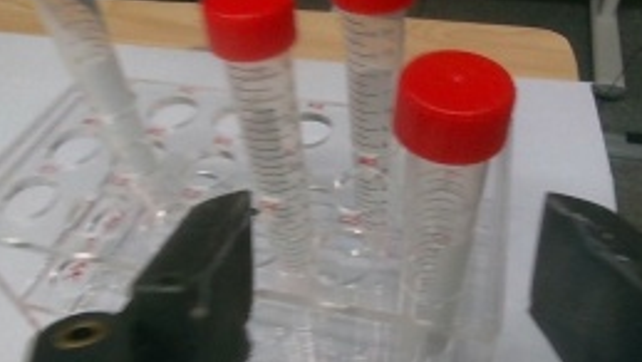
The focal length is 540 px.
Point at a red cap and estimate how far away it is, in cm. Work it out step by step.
Position in the image: (457, 92)
Opposite edges: (396, 98), (509, 116)
Apparent span = √((509 - 396)² + (116 - 98)²) = 114 px
Actual span ≈ 1.9 cm
Depth = focal length × actual span / apparent span = 540 × 1.9 / 114 = 9.0 cm
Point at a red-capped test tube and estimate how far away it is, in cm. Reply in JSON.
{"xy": [249, 6], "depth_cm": 11.5}
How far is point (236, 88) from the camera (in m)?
0.128
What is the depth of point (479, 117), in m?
0.089
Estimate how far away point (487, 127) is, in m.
0.091
